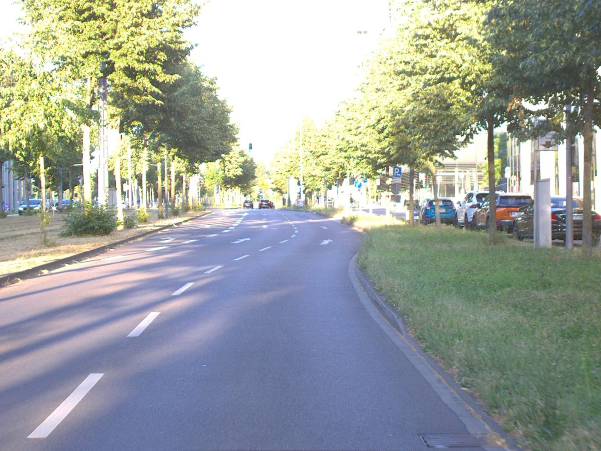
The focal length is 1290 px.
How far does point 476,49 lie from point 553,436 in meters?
24.2

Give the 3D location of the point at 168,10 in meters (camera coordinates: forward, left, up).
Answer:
(42.21, 4.35, 7.01)

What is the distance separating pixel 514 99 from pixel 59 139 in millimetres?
11447

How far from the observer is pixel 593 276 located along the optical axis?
1986 centimetres

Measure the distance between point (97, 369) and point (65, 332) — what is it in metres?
3.16

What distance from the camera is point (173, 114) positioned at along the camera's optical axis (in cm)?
5158

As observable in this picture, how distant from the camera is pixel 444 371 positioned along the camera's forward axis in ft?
38.8

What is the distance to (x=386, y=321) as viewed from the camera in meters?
16.4

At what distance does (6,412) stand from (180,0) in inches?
1331

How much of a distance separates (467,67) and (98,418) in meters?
23.7

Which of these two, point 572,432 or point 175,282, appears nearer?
point 572,432

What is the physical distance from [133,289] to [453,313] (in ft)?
25.9

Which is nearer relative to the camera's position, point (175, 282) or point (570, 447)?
point (570, 447)

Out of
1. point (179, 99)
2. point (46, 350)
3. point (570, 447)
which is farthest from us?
point (179, 99)

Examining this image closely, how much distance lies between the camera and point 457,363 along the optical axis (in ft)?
38.2

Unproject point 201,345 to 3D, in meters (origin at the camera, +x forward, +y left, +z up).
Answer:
(13.35, 1.02, -1.24)

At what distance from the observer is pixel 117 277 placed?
79.5 ft

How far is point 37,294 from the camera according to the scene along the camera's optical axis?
1991 cm

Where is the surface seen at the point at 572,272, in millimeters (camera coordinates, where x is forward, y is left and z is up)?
(21629, -4559, -777)

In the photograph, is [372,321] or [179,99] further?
[179,99]

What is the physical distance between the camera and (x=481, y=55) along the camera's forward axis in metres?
25.6

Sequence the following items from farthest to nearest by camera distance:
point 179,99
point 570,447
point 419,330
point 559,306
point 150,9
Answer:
point 179,99
point 150,9
point 559,306
point 419,330
point 570,447

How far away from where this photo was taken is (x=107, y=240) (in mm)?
37513
